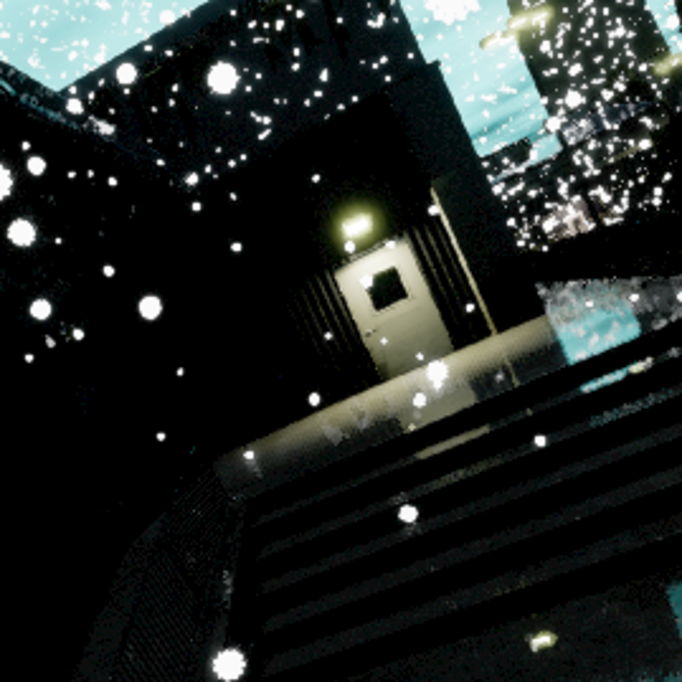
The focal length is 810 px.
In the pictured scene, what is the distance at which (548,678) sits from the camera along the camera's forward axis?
617 centimetres

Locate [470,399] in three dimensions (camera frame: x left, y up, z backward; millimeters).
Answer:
(-1506, -756, -10278)

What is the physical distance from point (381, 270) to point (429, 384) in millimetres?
3709

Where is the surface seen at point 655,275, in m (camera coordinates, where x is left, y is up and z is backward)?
(-4.65, 0.92, -13.51)

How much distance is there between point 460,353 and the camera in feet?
51.6

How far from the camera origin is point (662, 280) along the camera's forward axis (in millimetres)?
13525

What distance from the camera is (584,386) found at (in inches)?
377

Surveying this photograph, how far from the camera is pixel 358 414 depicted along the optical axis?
13403 mm

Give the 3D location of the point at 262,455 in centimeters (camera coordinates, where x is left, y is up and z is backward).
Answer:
(138, -196, -1361)

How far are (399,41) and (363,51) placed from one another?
1384mm

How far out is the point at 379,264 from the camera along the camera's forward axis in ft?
53.7

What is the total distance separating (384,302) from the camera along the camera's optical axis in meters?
16.4

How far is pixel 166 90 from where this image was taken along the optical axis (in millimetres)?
32556

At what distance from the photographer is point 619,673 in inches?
232

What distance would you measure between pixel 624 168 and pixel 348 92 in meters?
30.9
